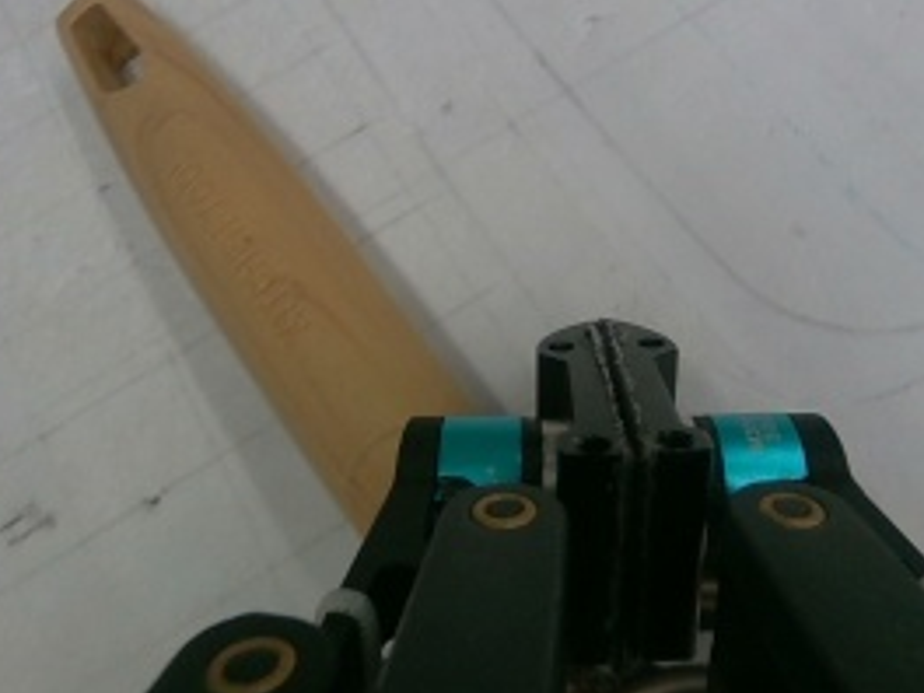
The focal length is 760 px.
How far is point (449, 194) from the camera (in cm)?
12.6
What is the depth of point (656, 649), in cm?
7.5
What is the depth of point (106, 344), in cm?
12.5
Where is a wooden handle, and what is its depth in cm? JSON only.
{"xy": [348, 369], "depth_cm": 10.0}
